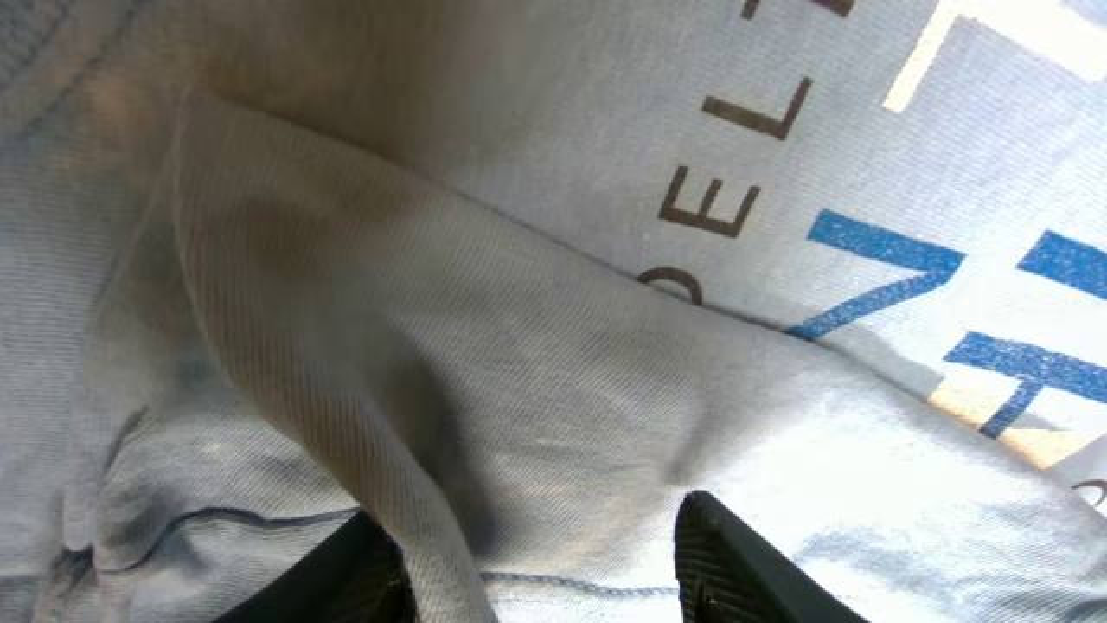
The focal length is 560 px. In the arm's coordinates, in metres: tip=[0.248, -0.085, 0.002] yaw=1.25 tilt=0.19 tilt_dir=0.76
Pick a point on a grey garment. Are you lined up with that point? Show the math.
Grey garment: at (317, 270)
Spot straight below the gripper: (546, 493)
Error right in the image ~ -0.030 m
Error up in the image ~ 0.044 m
Image right, in the arm's axes = (cos(yaw), sin(yaw)) = (cos(1.25), sin(1.25)) = (0.315, 0.949)
Image up, in the arm's axes = (-sin(yaw), cos(yaw)) = (-0.949, 0.315)
Move = error right * image right + error up * image up = -0.030 * (0.315, 0.949) + 0.044 * (-0.949, 0.315) = (-0.051, -0.015) m
Goal = tip + move = (0.248, -0.085) + (-0.051, -0.015) = (0.197, -0.100) m
Distance to move = sqrt((-0.051)**2 + (-0.015)**2) = 0.053 m
Lined up (within 0.02 m)? 0.053 >= 0.02, so no
